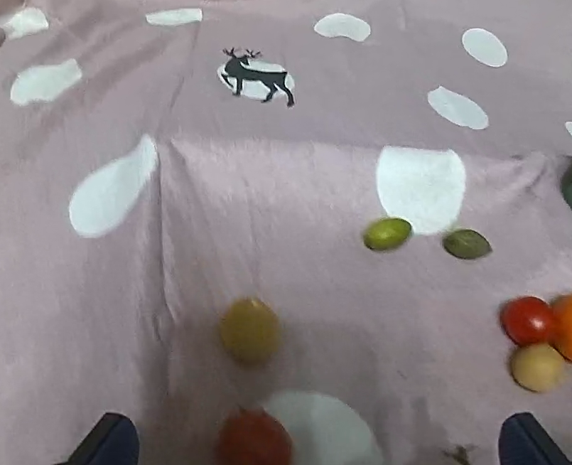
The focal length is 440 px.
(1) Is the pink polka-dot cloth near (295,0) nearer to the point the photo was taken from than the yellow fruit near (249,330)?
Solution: No
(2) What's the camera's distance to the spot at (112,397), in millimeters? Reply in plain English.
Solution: The range from the camera to the spot at (112,397) is 143 millimeters.
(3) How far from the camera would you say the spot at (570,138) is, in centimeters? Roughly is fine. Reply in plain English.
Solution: The spot at (570,138) has a depth from the camera of 43 centimeters.
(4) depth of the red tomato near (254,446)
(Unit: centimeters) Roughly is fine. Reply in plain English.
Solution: From the lens, the red tomato near (254,446) is about 14 centimeters away.
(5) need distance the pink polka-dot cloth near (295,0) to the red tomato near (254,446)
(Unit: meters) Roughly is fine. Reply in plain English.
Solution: The actual distance between the pink polka-dot cloth near (295,0) and the red tomato near (254,446) is close to 0.52 meters.
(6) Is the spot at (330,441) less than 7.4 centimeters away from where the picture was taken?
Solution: No
